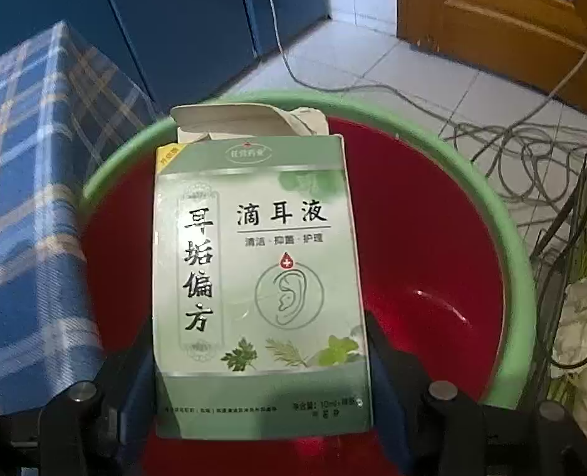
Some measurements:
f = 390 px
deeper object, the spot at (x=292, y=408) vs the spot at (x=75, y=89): the spot at (x=75, y=89)
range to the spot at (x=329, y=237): 10 centimeters
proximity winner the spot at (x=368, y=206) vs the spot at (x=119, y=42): the spot at (x=368, y=206)
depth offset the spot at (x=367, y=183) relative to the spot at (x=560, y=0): -44 centimeters
